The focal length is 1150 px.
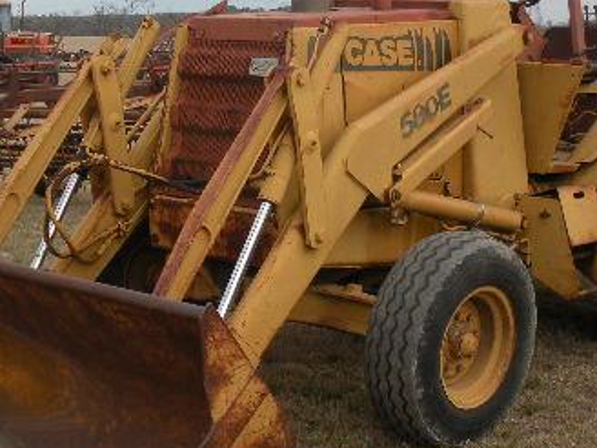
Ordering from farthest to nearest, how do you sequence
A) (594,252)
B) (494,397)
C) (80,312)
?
(594,252), (494,397), (80,312)

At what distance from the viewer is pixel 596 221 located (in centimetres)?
564

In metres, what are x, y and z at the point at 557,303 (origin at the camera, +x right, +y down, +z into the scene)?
(1.56, 0.47, 6.97)

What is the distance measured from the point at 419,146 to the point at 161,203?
47.4 inches

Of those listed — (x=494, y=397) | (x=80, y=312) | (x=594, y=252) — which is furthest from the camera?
(x=594, y=252)

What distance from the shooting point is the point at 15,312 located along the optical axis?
4269 millimetres

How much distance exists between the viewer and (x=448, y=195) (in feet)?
17.4

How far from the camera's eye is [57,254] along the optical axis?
5.16m

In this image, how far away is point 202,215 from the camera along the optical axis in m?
4.16

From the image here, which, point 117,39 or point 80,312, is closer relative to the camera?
point 80,312

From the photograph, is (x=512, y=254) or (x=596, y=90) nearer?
(x=512, y=254)

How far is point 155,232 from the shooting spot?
5281 millimetres

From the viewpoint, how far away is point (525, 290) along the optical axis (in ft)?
15.9

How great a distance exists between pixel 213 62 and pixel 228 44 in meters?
0.11

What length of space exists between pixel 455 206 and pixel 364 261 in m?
0.47

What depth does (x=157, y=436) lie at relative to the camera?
3.86 meters

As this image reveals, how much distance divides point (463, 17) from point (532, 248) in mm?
1169

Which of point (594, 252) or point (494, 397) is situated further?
point (594, 252)

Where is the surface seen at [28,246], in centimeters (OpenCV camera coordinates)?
(-197, 16, 843)

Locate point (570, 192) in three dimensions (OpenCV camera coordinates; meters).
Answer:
(1.32, -0.16, 5.59)

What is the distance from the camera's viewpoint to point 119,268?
5.50 meters

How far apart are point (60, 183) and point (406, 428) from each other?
1.84 meters

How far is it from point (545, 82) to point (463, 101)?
0.62 meters
